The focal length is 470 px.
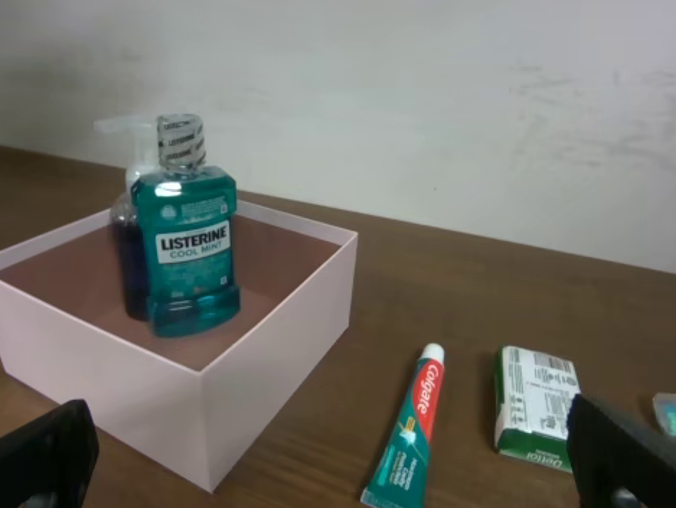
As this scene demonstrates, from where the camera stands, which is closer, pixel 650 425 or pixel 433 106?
pixel 650 425

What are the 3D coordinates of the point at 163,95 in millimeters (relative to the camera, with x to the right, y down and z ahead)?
(-253, -229, 667)

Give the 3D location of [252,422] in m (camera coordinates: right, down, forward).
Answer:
(-0.052, 0.103, 0.284)

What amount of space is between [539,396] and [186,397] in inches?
9.10

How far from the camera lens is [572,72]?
0.508 meters

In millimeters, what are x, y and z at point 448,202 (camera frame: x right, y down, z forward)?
(143, -66, 611)

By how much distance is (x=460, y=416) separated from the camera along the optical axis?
33.5 centimetres

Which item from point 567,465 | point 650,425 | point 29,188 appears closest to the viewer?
point 567,465

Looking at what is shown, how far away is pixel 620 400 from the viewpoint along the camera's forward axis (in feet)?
1.193

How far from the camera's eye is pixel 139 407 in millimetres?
253

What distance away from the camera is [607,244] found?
574 millimetres

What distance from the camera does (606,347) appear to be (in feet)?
1.386

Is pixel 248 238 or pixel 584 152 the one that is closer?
pixel 248 238

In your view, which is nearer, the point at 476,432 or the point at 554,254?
the point at 476,432

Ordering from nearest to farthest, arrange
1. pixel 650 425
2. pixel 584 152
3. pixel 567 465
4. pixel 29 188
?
pixel 567 465, pixel 650 425, pixel 584 152, pixel 29 188

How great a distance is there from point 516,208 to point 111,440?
0.503 m

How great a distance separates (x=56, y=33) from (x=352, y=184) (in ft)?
1.632

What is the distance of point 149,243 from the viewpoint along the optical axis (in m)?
0.339

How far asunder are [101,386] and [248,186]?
0.461 metres

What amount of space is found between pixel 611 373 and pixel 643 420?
0.051m

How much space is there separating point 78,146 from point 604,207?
77.9 cm

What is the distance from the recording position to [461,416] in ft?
1.100

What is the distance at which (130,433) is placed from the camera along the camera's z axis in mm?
274
